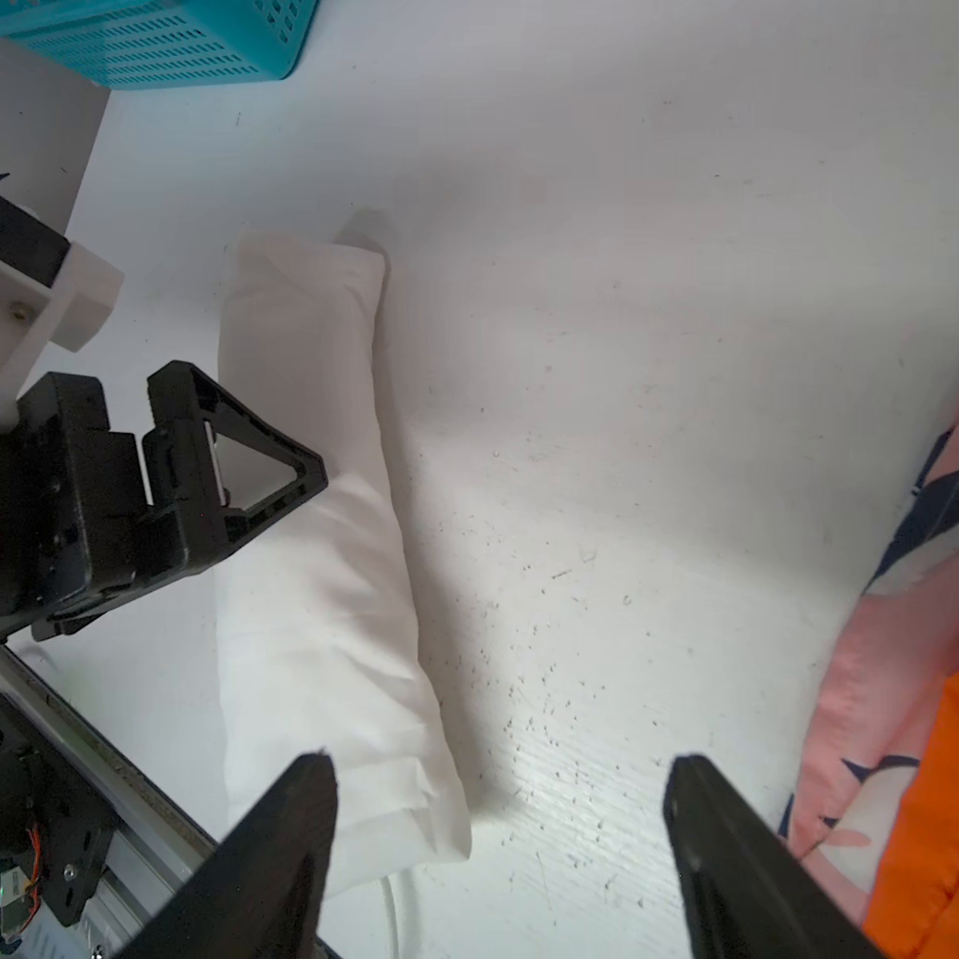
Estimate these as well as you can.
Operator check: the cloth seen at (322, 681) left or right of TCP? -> left
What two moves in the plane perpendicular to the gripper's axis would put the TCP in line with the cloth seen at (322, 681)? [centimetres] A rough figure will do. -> left by 8 cm and down by 9 cm
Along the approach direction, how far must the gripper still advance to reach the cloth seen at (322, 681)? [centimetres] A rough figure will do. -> approx. 11 cm
